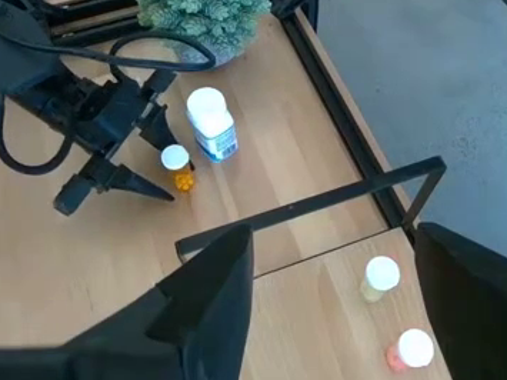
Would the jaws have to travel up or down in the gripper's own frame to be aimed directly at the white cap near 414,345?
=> Move the gripper down.
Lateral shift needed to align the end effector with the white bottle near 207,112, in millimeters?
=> It's 102 millimeters left.
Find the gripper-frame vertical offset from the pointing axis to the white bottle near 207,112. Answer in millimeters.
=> It's 56 millimeters down.
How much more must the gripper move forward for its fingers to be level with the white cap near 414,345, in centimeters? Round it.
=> 18 centimeters along the approach axis.
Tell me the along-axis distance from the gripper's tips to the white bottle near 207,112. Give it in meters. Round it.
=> About 0.38 meters.
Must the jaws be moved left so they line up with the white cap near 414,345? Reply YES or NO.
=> NO
